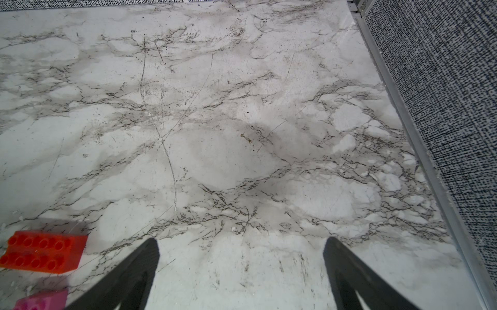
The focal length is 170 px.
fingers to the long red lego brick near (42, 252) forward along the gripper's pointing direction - 5.1 cm
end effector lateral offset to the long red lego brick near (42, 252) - Left by 20.7 cm
